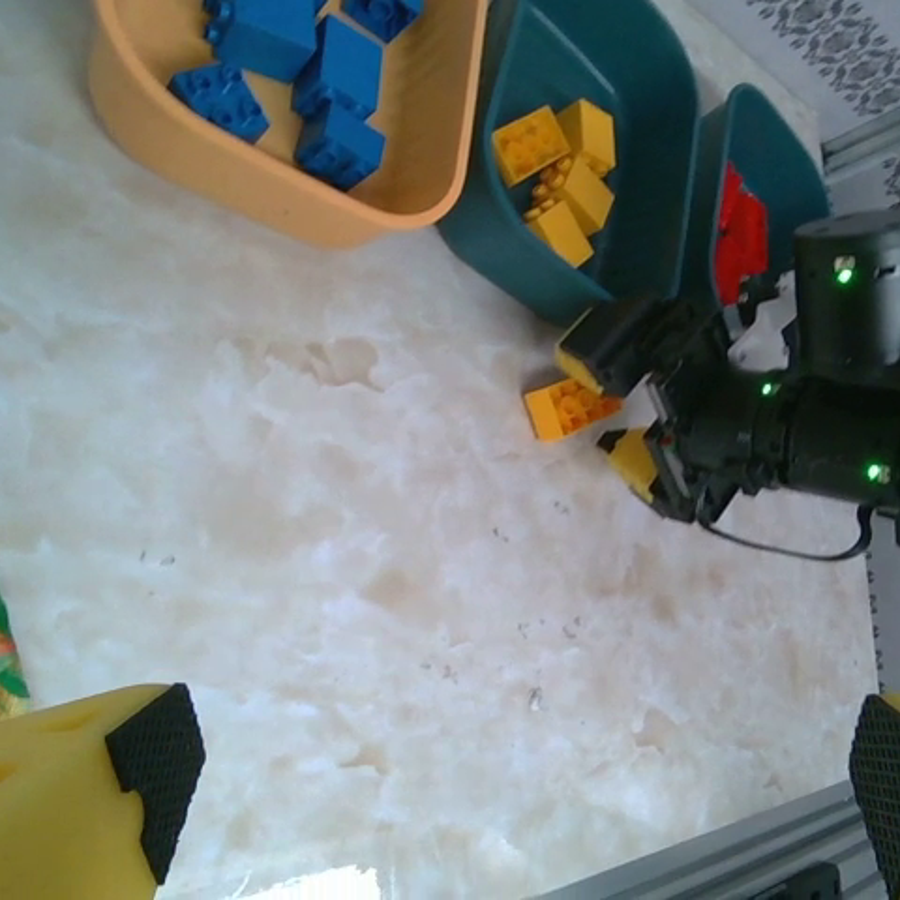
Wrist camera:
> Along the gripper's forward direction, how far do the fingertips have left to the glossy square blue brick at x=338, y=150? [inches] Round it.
12 inches in the pointing direction.
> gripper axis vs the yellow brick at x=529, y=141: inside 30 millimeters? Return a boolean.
false
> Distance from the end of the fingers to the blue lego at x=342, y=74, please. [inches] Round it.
roughly 14 inches
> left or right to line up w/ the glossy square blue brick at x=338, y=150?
Should be left.
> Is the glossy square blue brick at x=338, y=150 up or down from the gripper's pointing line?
Shift up.
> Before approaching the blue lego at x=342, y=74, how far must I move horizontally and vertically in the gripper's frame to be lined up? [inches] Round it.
Go 4 inches to the left and 3 inches up.
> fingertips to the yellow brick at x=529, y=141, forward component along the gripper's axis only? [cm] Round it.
The yellow brick at x=529, y=141: 43 centimeters.
